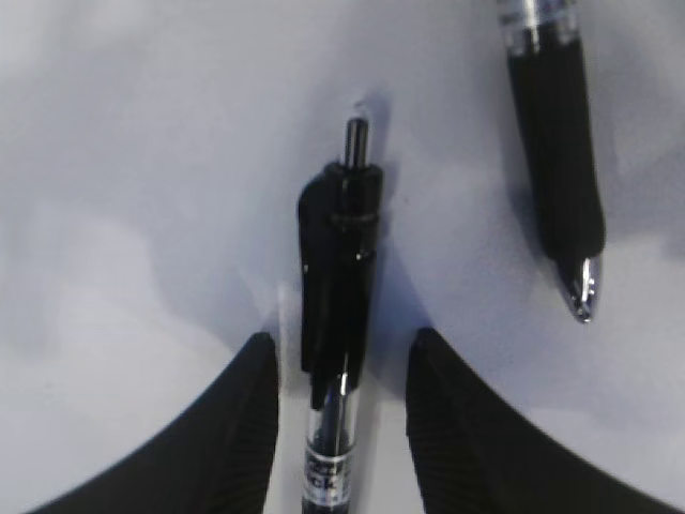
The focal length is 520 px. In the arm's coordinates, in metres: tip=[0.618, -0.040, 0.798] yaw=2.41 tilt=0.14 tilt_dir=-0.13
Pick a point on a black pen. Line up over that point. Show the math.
Black pen: at (340, 322)
Spot straight below the gripper: (339, 346)
Error right in the picture ≈ 0.001 m
Error up in the picture ≈ 0.013 m
Picture right, in the arm's axes = (cos(yaw), sin(yaw)) = (cos(2.41), sin(2.41)) = (-0.744, 0.668)
Picture up, in the arm's axes = (-sin(yaw), cos(yaw)) = (-0.668, -0.744)
Move = error right · picture right + error up · picture up = 0.001 · (-0.744, 0.668) + 0.013 · (-0.668, -0.744) = (-0.009, -0.009) m
Goal = tip + move = (0.618, -0.040) + (-0.009, -0.009) = (0.609, -0.049) m
Length of the move = √((-0.009)² + (-0.009)²) = 0.013 m
Lined up before moving (within 0.02 m)? 0.013 < 0.02, so yes
